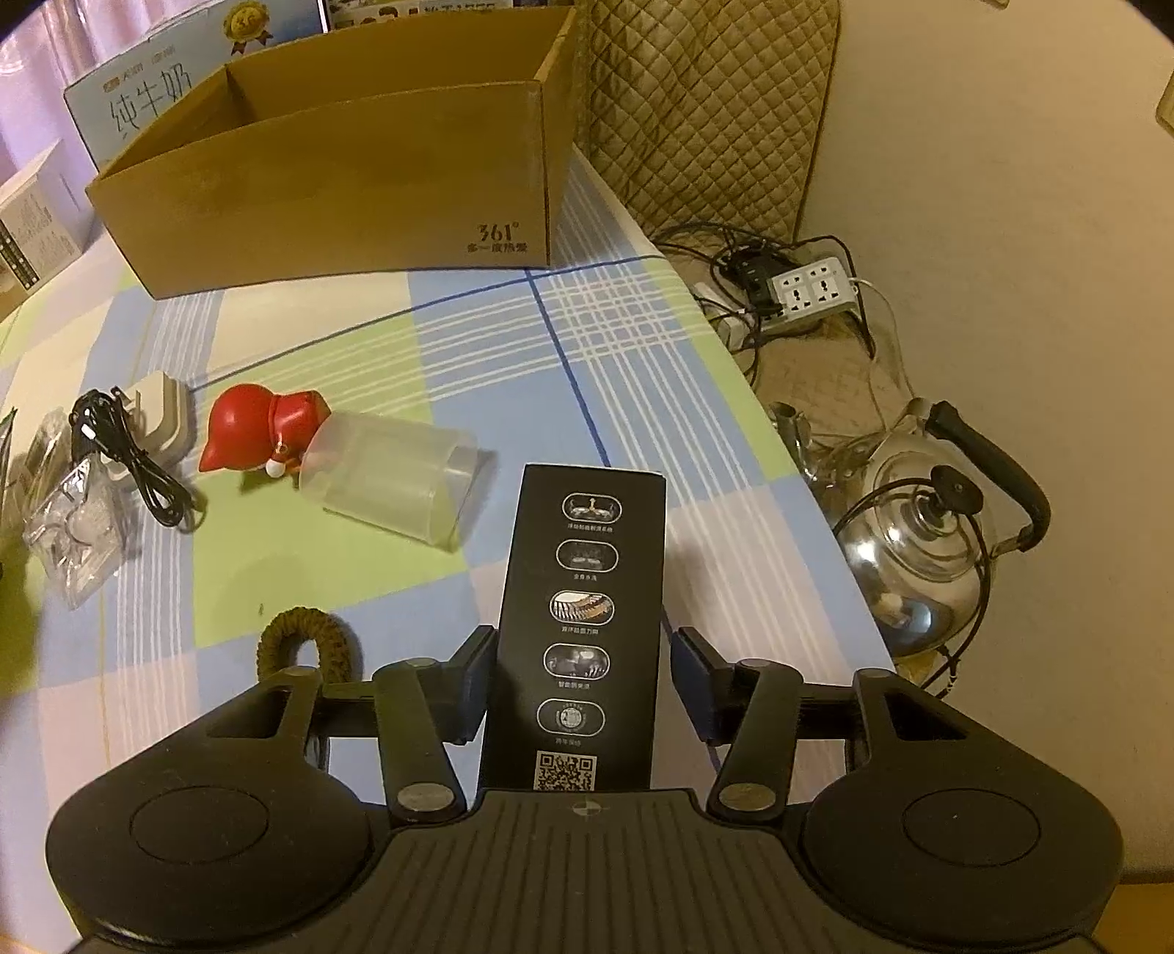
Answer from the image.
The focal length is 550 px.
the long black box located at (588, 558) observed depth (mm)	131
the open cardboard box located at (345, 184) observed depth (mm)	251
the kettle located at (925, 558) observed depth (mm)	413
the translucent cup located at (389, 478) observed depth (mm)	225
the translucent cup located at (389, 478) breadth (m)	0.050
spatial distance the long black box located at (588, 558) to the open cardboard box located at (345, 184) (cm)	26.8
